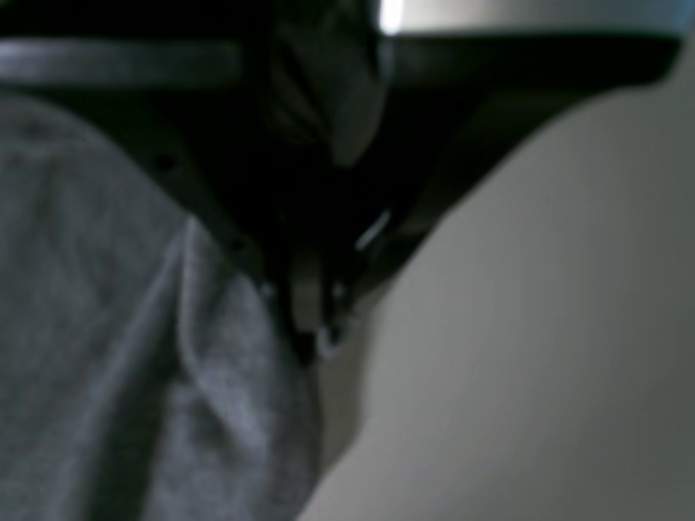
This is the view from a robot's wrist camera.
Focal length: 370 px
Can you tell how far point (331, 498) is from the camera? Reply in plain English.
Answer:
Close to 12.3 cm.
So how far away from us is point (14, 347) in this picture? Reply in plain English.
Answer:
Around 12.1 cm.
distance camera point (534, 205)
Reply in plain English.
Answer:
Point (534, 205) sits about 12.3 cm away.
Estimate the distance from the camera to point (553, 356). Reply in plain English.
Answer:
12.6 cm from the camera.
What's the depth to point (599, 147)? Reply in plain English.
Answer:
Roughly 12.3 cm.
Point (627, 381) — depth? Reply in plain English.
Answer:
Approximately 12.9 cm.
What distance is point (606, 166) from the camera at? Reply in plain English.
Answer:
12.3 cm.
